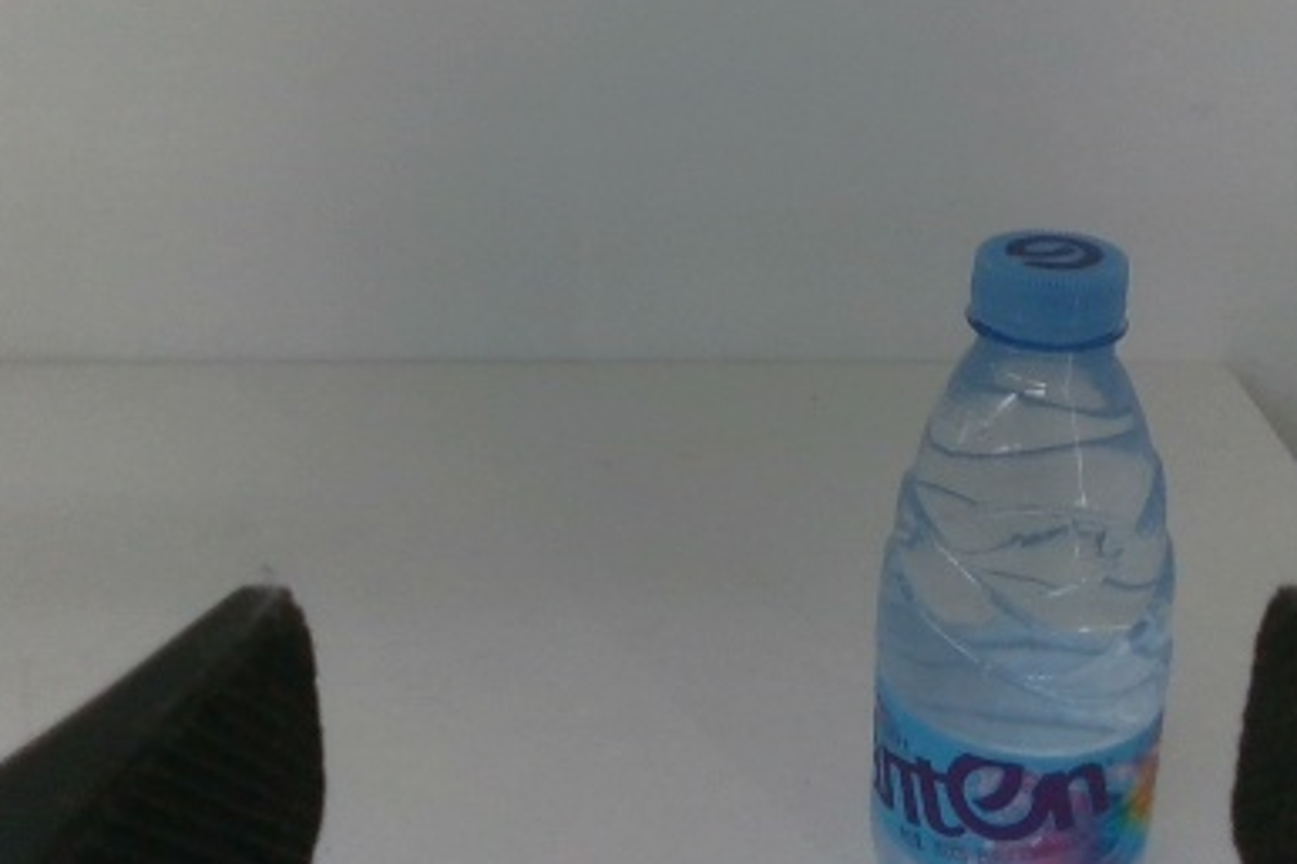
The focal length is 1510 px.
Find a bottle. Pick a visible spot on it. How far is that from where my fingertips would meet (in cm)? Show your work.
Where the fingertips would meet: pixel (774, 713), depth ≈ 11.9 cm
Bottle: pixel (1026, 563), depth ≈ 30.6 cm
Forward = object depth − fingertip depth = 30.6 − 11.9 = 18.7 cm
Right of the fingertips ≈ 6.2 cm
Down from the fingertips ≈ 2.0 cm
Straight-line distance = √(forward² + right² + down²) = √(18.7² + 6.2² + 2.0²) = 19.8 cm
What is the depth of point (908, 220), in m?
0.624
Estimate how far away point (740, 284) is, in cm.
63.8
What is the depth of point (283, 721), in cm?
10.9
